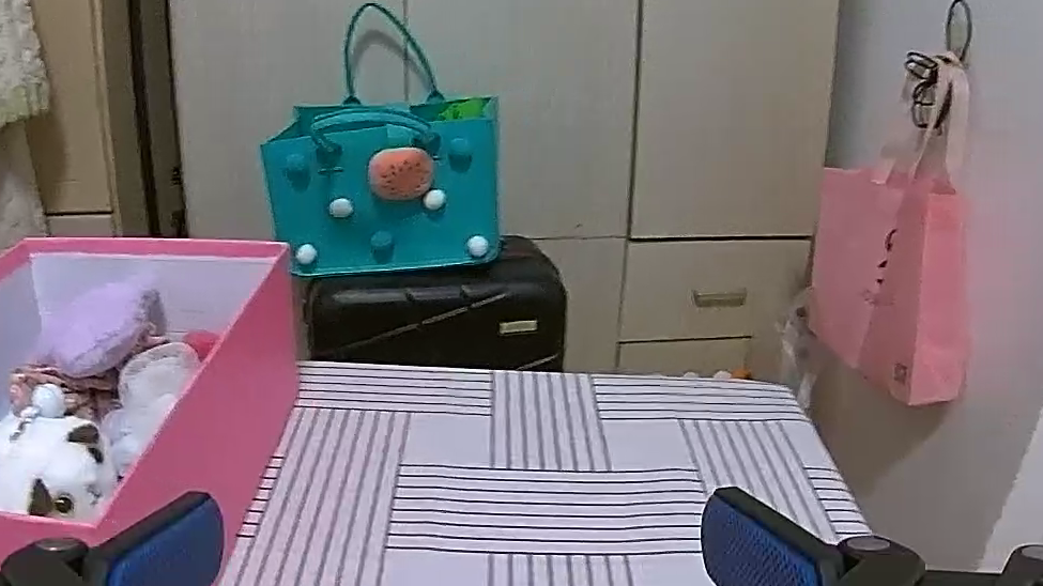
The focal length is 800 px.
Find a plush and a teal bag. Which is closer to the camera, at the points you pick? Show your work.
Plush: at (40, 463), depth ≈ 34.9 cm
Teal bag: at (382, 174), depth ≈ 97.6 cm
Compare the depths: 34.9 < 97.6
Closer: plush
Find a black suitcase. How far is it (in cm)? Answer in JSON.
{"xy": [435, 308], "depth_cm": 105.7}
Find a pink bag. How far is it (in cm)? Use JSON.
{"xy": [890, 292], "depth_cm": 92.3}
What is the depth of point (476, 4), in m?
1.11
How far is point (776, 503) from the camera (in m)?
0.44
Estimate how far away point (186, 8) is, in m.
1.07
